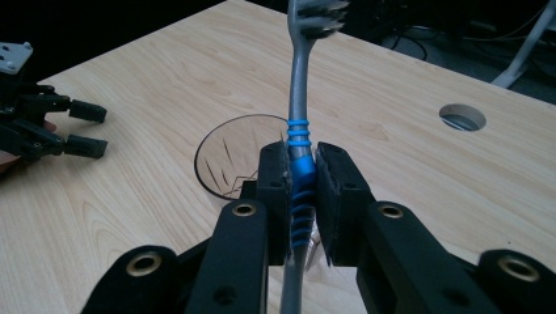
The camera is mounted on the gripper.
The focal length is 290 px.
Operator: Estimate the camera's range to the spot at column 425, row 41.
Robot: Close to 1.726 meters.
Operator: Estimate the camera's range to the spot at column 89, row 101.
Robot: Close to 0.432 meters.
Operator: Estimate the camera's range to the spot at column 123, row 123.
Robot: Close to 0.389 meters.
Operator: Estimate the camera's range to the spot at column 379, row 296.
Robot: Close to 0.067 meters.
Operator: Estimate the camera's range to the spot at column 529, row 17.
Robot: Close to 1.487 meters.
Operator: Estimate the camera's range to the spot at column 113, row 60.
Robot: Close to 0.511 meters.
